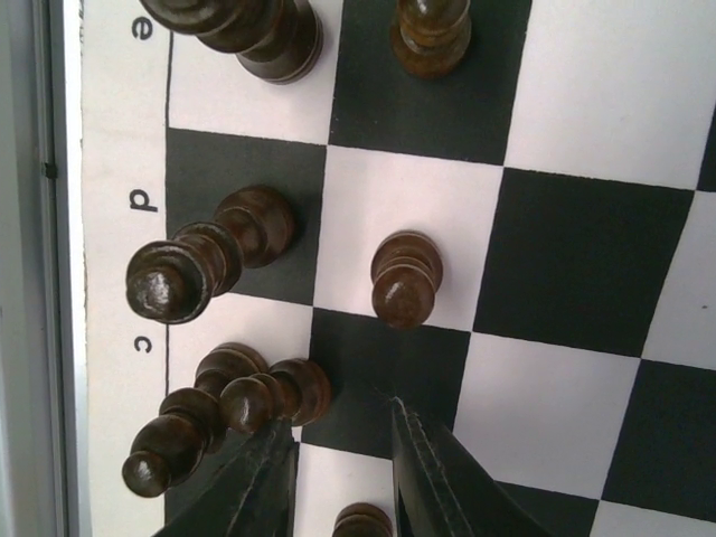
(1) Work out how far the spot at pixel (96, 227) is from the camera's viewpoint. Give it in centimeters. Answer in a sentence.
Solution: Measured from the camera, the spot at pixel (96, 227) is 11.5 cm away.
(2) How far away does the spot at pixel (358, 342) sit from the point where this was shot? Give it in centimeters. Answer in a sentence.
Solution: The camera is separated from the spot at pixel (358, 342) by 11.4 cm.
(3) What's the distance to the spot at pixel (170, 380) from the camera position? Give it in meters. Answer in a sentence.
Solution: The spot at pixel (170, 380) is at a depth of 0.123 m.
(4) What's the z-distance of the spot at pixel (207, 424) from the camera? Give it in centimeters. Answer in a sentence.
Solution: The camera sees the spot at pixel (207, 424) at a depth of 9.2 cm.
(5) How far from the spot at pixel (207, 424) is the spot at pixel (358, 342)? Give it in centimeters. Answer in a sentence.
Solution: The Euclidean distance from the spot at pixel (358, 342) to the spot at pixel (207, 424) measures 3.9 cm.
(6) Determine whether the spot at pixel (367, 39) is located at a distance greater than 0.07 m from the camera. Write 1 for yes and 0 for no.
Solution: 1
